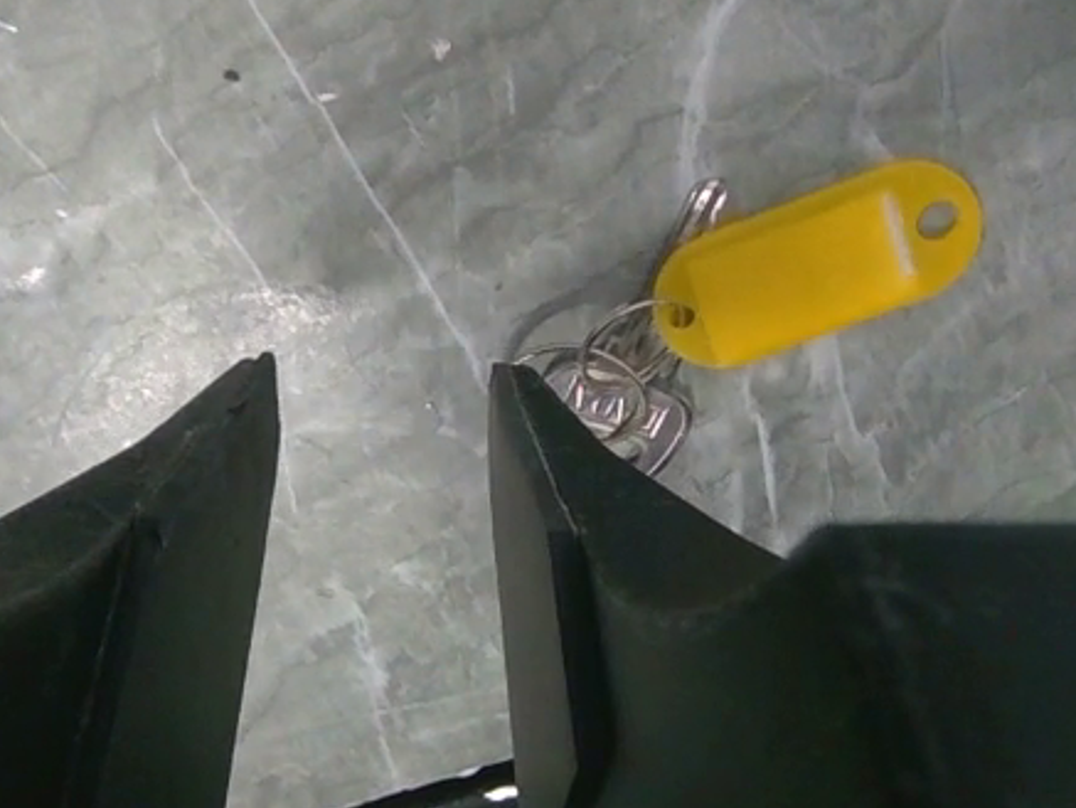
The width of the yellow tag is 0.8 inches.
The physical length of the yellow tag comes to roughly 2.0 inches.
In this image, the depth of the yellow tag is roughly 6.1 inches.
